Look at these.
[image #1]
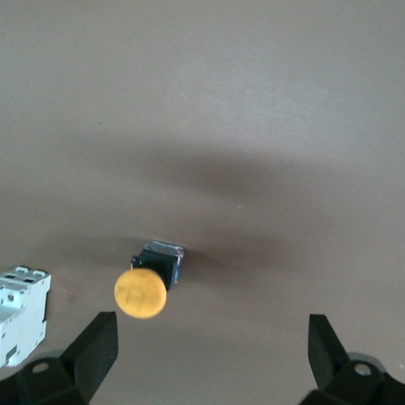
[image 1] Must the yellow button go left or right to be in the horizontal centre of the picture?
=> Right.
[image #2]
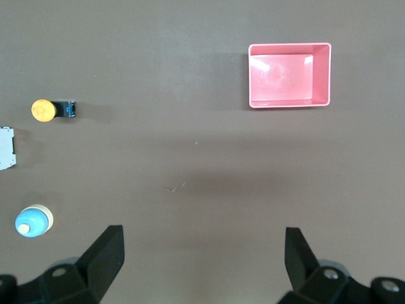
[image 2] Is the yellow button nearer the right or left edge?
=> Left.
